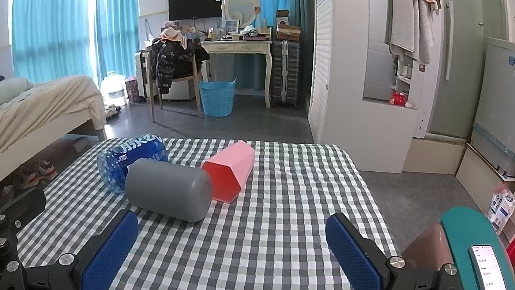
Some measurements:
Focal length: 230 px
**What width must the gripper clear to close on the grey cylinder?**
About 6 centimetres.

